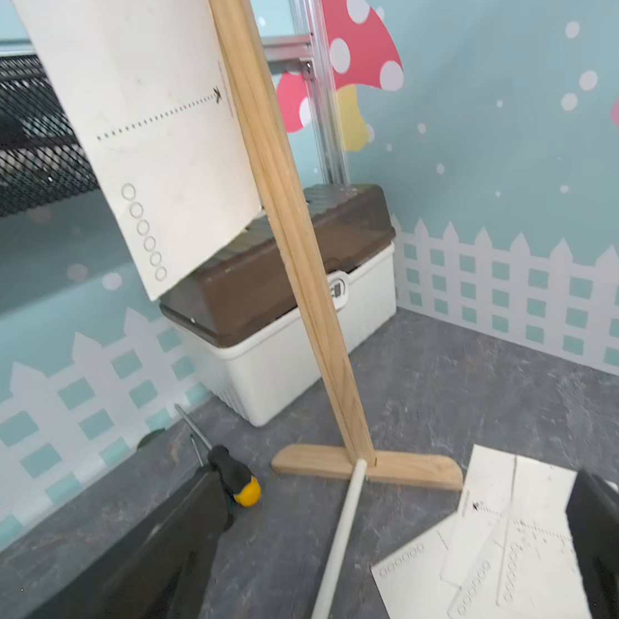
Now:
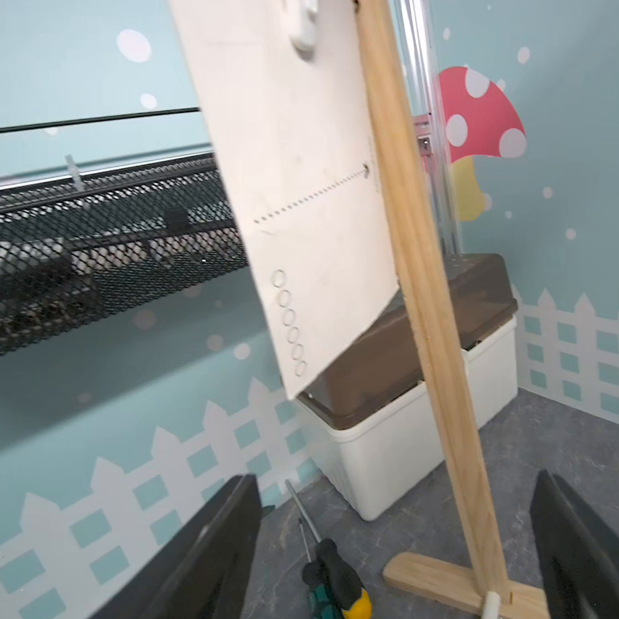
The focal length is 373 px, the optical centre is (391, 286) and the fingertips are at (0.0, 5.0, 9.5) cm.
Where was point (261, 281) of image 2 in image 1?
[111, 194]
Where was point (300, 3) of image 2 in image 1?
out of view
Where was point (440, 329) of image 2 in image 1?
[303, 246]
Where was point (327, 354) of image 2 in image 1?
[188, 262]
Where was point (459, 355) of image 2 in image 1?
[321, 270]
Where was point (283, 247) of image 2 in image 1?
[131, 163]
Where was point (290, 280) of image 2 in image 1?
[141, 194]
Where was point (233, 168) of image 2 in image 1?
[68, 86]
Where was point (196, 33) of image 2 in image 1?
out of view
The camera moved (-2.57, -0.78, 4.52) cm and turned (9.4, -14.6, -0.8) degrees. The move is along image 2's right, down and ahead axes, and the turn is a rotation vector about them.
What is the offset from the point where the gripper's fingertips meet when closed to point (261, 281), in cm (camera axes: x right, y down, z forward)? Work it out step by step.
Match in image 1: (111, 194)
Lens distortion: small, but non-square pixels can throw off triangulation
Depth by eye: about 13.3 cm
Right of the camera = (x - centre x) * depth / focal length = (261 - 391) * 13.3 / 373 = -4.6 cm
Down from the camera = (y - centre y) * depth / focal length = (281 - 286) * 13.3 / 373 = -0.2 cm
Offset = (right, down, depth) - fingertips = (-4.6, -0.2, 13.3) - (0.0, 5.0, 9.5) = (-4.6, -5.2, 3.8) cm
Between the fingers? no
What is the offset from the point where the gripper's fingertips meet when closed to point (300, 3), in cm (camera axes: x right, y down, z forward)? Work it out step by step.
Match in image 1: out of view, so can't triangulate
Depth by eye: about 13.1 cm
Right of the camera: about -3.2 cm
Down from the camera: about -9.3 cm
Offset = (right, down, depth) - fingertips = (-3.2, -9.3, 13.1) - (0.0, 5.0, 9.5) = (-3.2, -14.3, 3.6) cm
Between the fingers? no
